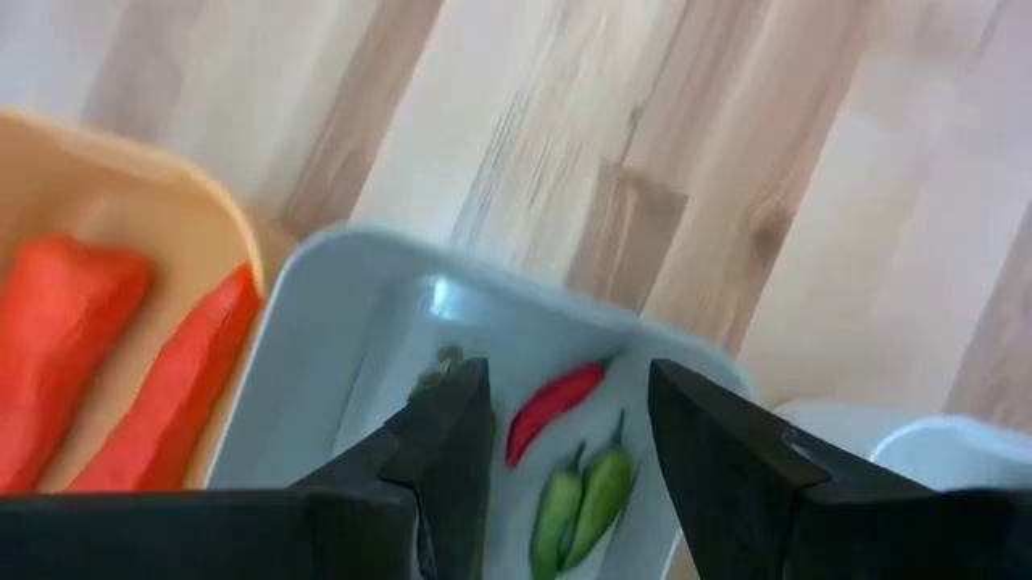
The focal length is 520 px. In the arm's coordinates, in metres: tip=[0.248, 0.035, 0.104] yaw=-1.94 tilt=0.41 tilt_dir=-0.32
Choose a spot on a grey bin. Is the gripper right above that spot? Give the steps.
Grey bin: at (381, 298)
Where the gripper would land: (552, 357)
Error right in the image: about -0.072 m
Error up in the image: about 0.025 m
Image right, in the arm's axes = (cos(yaw), sin(yaw)) = (cos(-1.94), sin(-1.94)) = (-0.361, -0.933)
Image up, in the arm's axes = (-sin(yaw), cos(yaw)) = (0.933, -0.361)
Move = error right * image right + error up * image up = -0.072 * (-0.361, -0.933) + 0.025 * (0.933, -0.361) = (0.049, 0.058) m
New position = tip + move = (0.248, 0.035) + (0.049, 0.058) = (0.297, 0.093) m
Length of the move = sqrt(0.049^2 + 0.058^2) = 0.076 m
Lined up (within 0.02 m)? 0.076 >= 0.02, so no
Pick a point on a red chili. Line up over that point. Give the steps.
Red chili: at (568, 389)
Where the gripper would land: (552, 357)
Error right in the image: about 0.006 m
Error up in the image: about -0.013 m
Image right, in the arm's axes = (cos(yaw), sin(yaw)) = (cos(-1.94), sin(-1.94)) = (-0.361, -0.933)
Image up, in the arm's axes = (-sin(yaw), cos(yaw)) = (0.933, -0.361)
Move = error right * image right + error up * image up = 0.006 * (-0.361, -0.933) + (-0.013) * (0.933, -0.361) = (-0.014, -0.001) m
New position = tip + move = (0.248, 0.035) + (-0.014, -0.001) = (0.234, 0.034) m
Length of the move = sqrt((-0.014)^2 + (-0.001)^2) = 0.014 m
Lined up before the move (within 0.02 m)? 0.014 < 0.02, so yes
